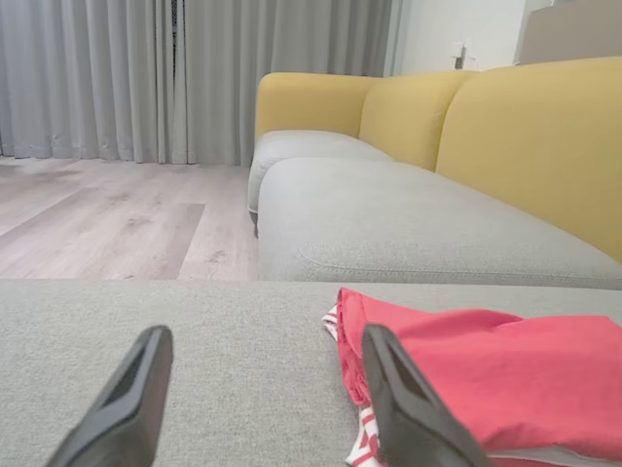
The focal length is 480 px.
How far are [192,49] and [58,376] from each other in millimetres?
3605

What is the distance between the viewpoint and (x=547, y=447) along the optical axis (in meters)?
0.228

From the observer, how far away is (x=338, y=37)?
3633mm

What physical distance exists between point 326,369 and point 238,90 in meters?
3.560

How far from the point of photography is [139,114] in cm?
358.4

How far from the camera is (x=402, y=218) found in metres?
0.834

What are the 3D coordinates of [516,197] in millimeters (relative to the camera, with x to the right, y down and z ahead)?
(493, -83, 1218)

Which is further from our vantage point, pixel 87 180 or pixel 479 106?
pixel 87 180

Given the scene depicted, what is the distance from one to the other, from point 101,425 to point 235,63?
3771mm

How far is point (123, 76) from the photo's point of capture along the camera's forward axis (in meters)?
3.500

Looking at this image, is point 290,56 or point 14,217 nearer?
point 14,217

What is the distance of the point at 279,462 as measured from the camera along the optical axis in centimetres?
23.0

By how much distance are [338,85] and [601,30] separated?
153.2 centimetres

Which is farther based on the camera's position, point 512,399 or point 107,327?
point 107,327

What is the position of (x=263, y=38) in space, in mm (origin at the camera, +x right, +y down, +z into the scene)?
(-351, -1378, 3572)

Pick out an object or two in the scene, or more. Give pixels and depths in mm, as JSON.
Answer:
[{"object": "garment", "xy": [547, 398], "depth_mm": 260}]

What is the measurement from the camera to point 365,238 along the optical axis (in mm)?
750

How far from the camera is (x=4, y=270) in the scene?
1.389m
